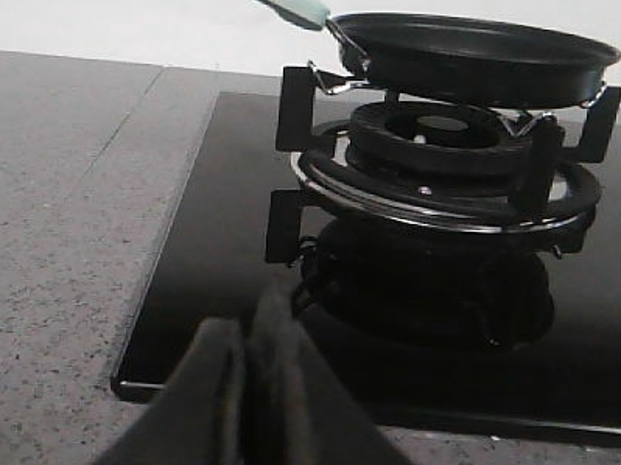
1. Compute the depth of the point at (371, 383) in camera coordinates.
27.4 centimetres
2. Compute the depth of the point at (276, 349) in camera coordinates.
11.1 centimetres
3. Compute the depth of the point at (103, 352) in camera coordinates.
27.8 centimetres
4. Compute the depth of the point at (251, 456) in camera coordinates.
11.2 centimetres
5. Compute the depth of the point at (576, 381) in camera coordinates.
29.0 centimetres
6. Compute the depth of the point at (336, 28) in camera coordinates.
40.8 centimetres
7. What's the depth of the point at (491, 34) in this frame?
51.6 centimetres
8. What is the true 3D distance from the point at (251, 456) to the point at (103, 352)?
18.0 centimetres
